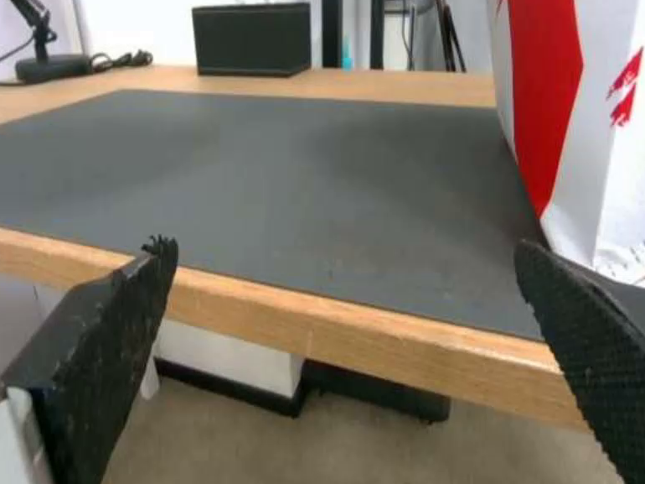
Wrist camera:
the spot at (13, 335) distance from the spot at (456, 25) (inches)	111.7
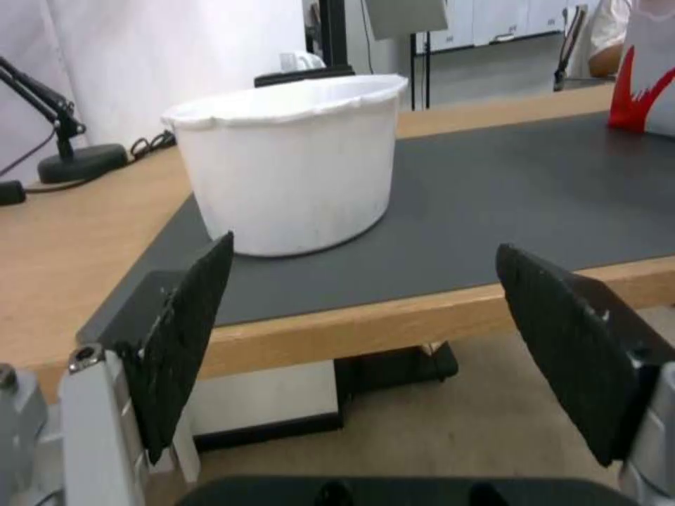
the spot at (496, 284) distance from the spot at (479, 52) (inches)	129.1
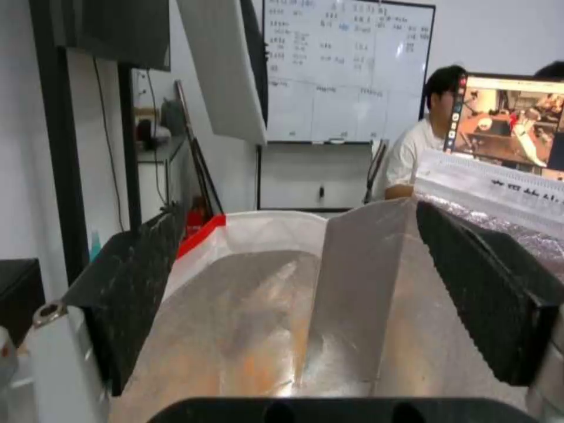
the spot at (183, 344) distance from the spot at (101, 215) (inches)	45.2
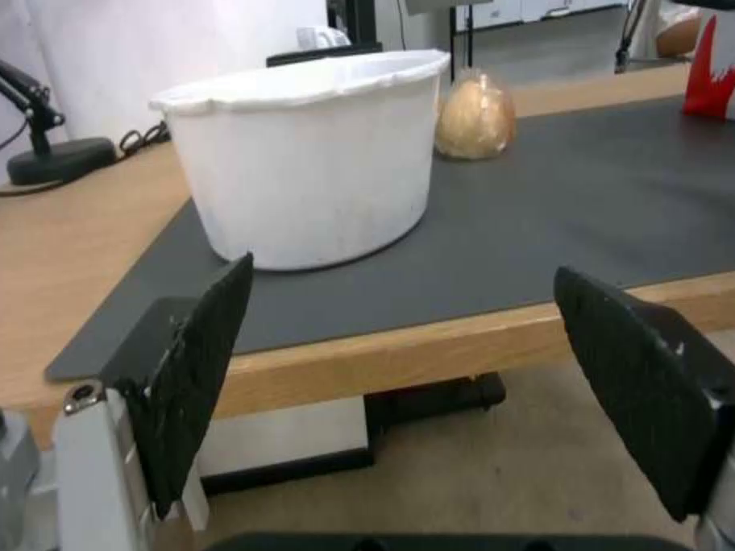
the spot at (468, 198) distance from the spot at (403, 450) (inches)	36.2
